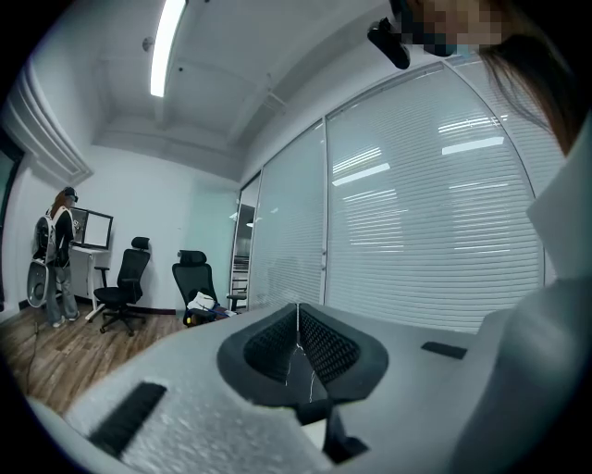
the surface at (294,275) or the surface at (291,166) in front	the surface at (294,275)
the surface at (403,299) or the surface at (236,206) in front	the surface at (403,299)
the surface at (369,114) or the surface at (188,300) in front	the surface at (369,114)
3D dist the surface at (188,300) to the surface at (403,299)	66 inches
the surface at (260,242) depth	61 inches
